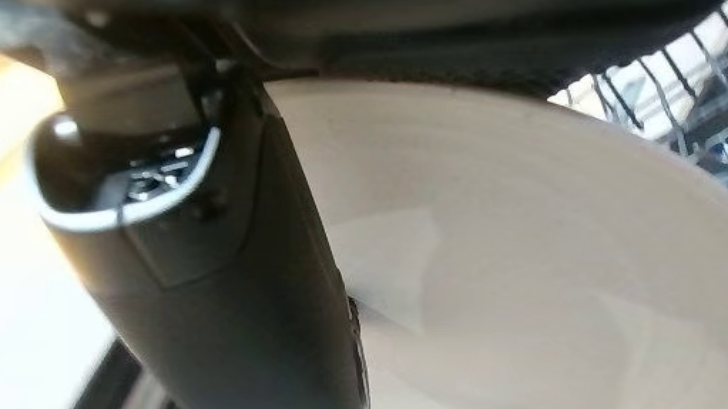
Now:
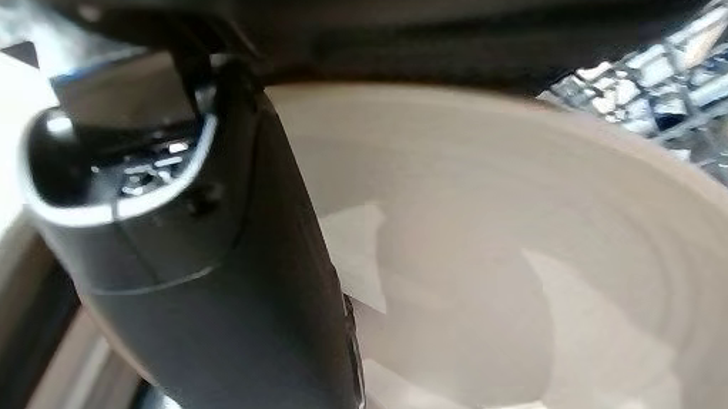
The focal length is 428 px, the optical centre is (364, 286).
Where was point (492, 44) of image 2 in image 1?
on the gripper
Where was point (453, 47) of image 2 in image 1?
on the gripper
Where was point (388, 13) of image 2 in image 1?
on the gripper
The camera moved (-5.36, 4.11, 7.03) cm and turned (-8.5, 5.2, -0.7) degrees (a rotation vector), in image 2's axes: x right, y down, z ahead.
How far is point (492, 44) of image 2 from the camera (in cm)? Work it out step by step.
In image 1: it moves with the camera, so can't triangulate
Depth by eye ~ 5.6 cm
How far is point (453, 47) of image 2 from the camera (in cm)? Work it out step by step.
In image 1: it moves with the camera, so can't triangulate
Depth by eye ~ 5.7 cm
